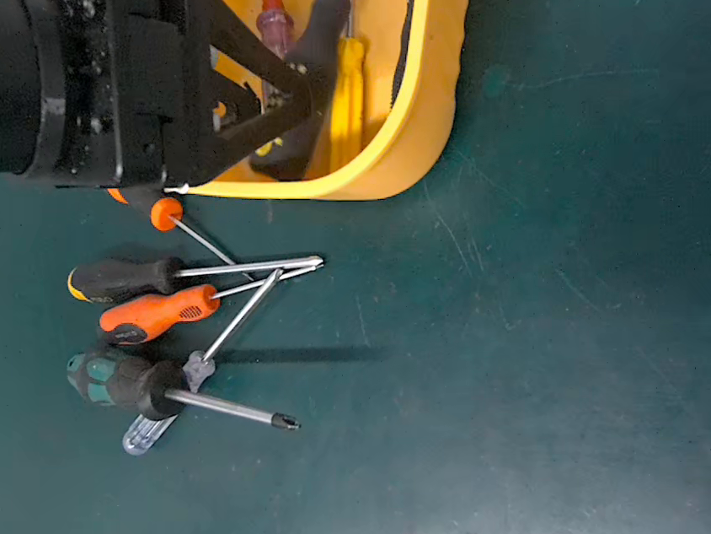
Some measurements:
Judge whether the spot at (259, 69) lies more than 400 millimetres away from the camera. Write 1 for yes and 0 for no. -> 0
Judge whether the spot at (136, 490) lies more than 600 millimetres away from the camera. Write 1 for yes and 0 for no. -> 0
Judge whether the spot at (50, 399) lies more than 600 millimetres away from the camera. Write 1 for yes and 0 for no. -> 0
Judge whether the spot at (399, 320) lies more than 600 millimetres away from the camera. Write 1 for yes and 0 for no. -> 0
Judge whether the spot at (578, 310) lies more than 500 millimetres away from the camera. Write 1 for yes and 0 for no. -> 0
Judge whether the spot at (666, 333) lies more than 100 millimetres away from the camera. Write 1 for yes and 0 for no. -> 1
